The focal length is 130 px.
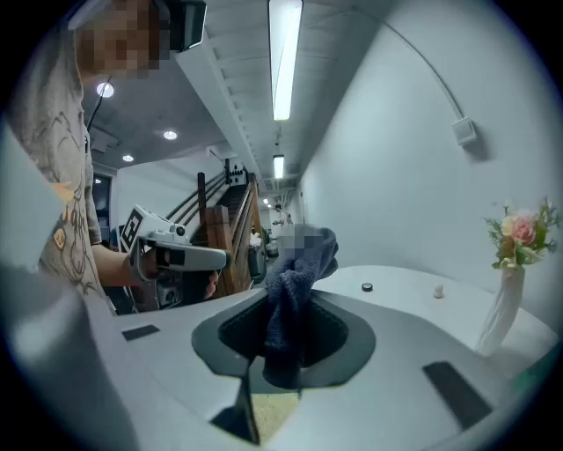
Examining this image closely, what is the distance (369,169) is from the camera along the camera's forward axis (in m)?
0.854

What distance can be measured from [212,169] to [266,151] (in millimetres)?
2324

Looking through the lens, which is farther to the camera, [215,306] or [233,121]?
[233,121]

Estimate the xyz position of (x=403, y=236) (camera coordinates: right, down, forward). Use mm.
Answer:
(695, 66, 639)

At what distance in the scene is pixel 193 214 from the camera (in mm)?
2521

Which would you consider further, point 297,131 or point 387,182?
point 297,131

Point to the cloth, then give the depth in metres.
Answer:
(295, 285), 0.086 metres

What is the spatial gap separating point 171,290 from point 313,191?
2506 millimetres

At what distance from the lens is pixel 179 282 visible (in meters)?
0.159

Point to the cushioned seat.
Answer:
[274,410]

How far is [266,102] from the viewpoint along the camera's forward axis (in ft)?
4.246

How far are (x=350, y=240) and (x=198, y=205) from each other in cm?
325.5

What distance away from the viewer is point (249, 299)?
80 mm

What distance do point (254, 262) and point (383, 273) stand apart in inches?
82.91

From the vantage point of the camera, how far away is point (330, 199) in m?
1.704

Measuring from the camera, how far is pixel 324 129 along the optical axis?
1.467 metres

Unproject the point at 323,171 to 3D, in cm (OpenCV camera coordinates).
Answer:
(53.4, -77.5, 179.9)

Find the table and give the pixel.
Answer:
[413,292]

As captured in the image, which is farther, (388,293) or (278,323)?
(388,293)

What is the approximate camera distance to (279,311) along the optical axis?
8.2 centimetres
